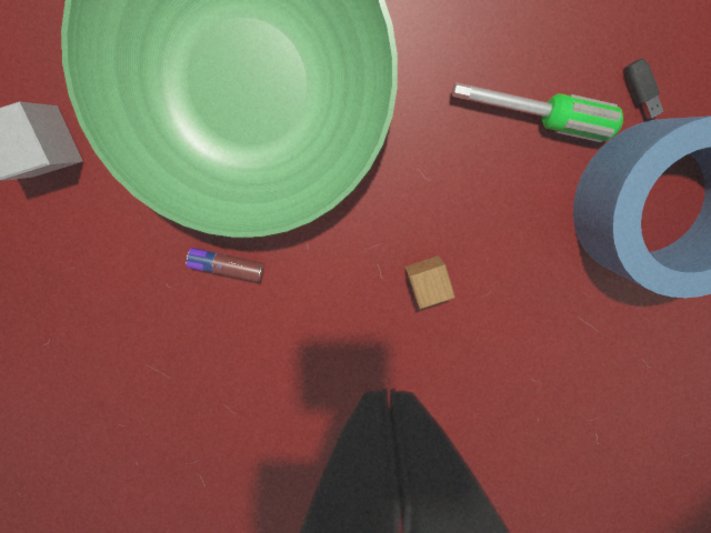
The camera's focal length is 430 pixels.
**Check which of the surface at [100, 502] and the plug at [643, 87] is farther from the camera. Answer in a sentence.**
It's the surface at [100, 502].

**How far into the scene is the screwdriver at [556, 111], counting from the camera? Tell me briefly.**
Somewhere near 267 mm.

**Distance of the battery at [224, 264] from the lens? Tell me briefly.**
Close to 297 mm.

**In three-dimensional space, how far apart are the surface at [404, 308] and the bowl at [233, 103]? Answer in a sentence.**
It comes to 183 mm.

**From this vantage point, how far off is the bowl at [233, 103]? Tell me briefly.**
Looks like 277 mm.

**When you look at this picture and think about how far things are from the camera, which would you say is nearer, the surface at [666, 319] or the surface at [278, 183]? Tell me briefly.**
The surface at [278, 183], by the look of it.

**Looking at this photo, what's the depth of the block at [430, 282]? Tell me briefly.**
Close to 292 mm.

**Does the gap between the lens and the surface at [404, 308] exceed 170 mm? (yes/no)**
Yes.

